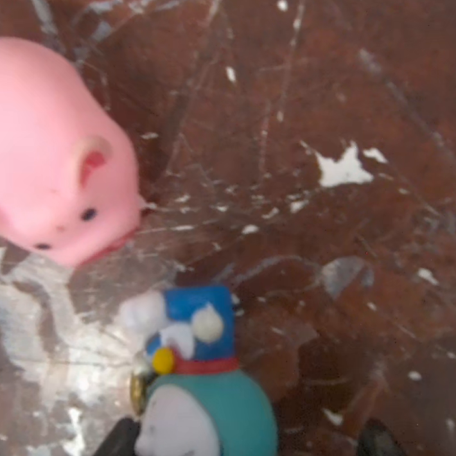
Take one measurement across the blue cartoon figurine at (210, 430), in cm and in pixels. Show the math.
Real size ≈ 2.8 cm
Edges: (138, 439), (275, 423)
Apparent size = √((275 - 138)² + (439 - 423)²) = 138 px
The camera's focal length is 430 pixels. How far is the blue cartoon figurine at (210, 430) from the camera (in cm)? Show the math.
Distance = focal length · real size / apparent size = 430 · 2.8 / 138 = 8.7 cm
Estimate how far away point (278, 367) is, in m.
0.10
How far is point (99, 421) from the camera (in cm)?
10.9
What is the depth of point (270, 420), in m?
0.09
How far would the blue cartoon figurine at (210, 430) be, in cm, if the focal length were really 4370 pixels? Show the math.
Distance = focal length · real size / apparent size = 4370 · 2.8 / 138 = 88.7 cm
